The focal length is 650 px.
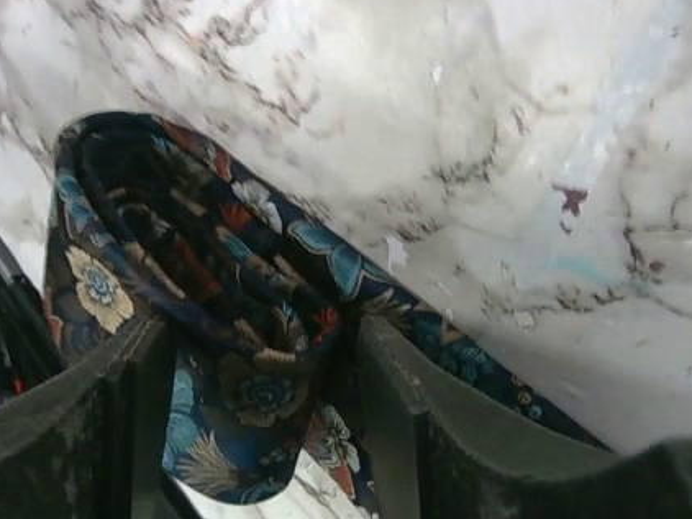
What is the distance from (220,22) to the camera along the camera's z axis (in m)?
0.183

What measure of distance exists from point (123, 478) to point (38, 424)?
0.083ft

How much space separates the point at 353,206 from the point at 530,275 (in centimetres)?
5.0

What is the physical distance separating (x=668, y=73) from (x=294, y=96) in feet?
0.300

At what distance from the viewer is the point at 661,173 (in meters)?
0.113

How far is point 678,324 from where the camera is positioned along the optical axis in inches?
4.65

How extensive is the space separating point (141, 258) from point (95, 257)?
0.040 feet

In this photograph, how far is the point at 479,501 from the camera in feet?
0.185

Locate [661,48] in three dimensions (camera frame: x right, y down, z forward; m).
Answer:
(0.051, -0.034, 0.108)

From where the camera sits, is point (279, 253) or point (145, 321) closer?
point (145, 321)

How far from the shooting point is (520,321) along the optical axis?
0.140m

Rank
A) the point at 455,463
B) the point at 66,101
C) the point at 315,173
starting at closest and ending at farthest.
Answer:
the point at 455,463, the point at 315,173, the point at 66,101

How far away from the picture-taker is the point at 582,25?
0.115 meters

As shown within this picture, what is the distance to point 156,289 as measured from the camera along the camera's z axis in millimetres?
143

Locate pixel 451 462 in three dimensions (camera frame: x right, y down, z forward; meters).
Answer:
(0.011, 0.022, 0.070)

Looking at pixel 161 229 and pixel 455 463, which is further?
pixel 161 229

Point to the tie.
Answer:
[233, 286]

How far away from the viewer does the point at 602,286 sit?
0.126 m
